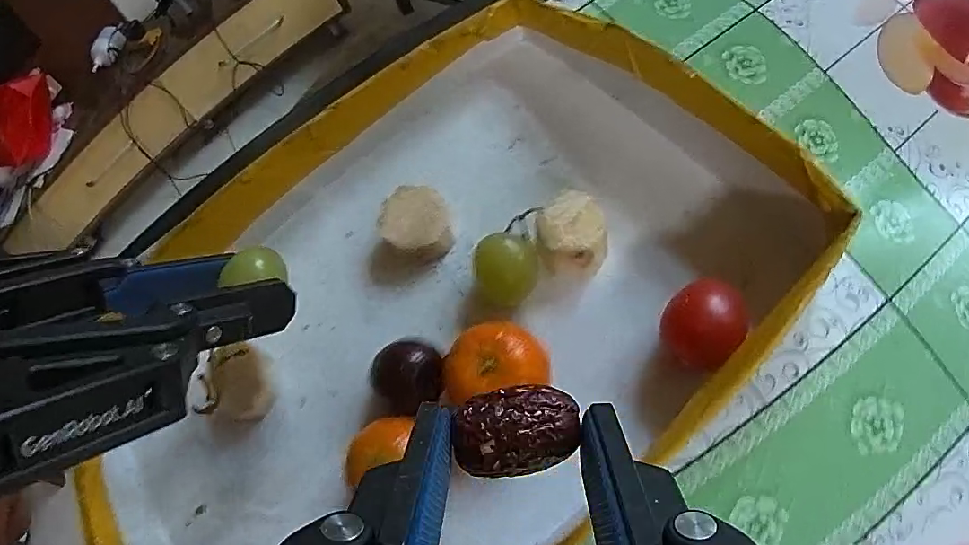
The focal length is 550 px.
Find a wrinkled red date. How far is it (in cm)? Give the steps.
Pixel: (528, 427)
Endpoints: (511, 388), (520, 474)
Apparent size = sqrt((520 - 511)^2 + (474 - 388)^2) = 86 px
Actual size: about 1.9 cm
Distance = focal length * actual size / apparent size = 550 * 1.9 / 86 = 12.2 cm
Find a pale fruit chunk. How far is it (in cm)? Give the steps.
Pixel: (572, 237)
Endpoints: (566, 191), (577, 273)
Apparent size = sqrt((577 - 566)^2 + (273 - 191)^2) = 83 px
Actual size: about 3.1 cm
Distance = focal length * actual size / apparent size = 550 * 3.1 / 83 = 20.5 cm
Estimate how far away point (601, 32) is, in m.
0.21
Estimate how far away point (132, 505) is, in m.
0.20
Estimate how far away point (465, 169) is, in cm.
24.1
